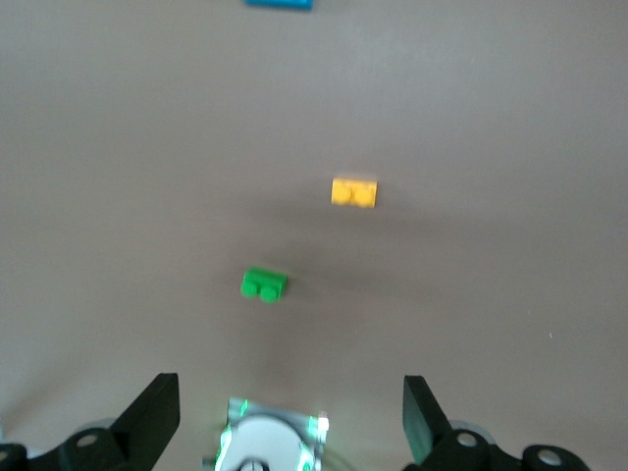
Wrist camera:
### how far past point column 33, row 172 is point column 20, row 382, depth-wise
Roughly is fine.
Depth difference is 0.16 meters.

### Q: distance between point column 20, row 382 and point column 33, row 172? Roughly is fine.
The distance is about 0.47 meters.

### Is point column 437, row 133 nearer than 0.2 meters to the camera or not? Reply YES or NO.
NO.

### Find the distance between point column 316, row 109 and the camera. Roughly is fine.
Its depth is about 0.55 meters.

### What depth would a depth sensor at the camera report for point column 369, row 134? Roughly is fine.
0.55 meters, roughly.

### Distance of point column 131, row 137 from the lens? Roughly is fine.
It's 0.60 meters away.

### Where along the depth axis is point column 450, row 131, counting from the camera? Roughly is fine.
It's about 0.53 meters away.

